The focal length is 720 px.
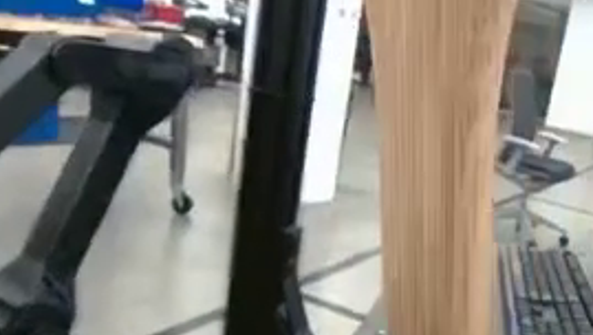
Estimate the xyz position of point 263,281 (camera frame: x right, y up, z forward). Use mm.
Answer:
(-22, -81, 521)

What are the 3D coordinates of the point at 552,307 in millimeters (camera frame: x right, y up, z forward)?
(363, -198, 969)

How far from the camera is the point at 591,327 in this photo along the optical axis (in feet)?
2.942

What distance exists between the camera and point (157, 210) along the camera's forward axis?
4.517 m

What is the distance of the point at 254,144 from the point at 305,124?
0.037 m

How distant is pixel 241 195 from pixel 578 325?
59.7cm

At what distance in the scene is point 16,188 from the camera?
171.23 inches

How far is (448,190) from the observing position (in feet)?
0.298

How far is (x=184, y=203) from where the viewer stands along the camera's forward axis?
447.8 centimetres

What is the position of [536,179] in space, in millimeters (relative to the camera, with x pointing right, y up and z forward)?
(1665, -69, 4819)

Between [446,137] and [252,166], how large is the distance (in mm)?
425

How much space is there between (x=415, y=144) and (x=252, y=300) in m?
0.447

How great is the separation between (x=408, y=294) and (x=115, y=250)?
12.528 ft

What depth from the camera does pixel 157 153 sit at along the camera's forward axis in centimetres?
553.5

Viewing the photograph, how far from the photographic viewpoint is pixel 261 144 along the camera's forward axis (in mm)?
508

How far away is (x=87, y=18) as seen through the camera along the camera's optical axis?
3.780m

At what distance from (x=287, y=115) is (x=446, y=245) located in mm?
409

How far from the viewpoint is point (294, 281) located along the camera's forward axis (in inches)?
20.55
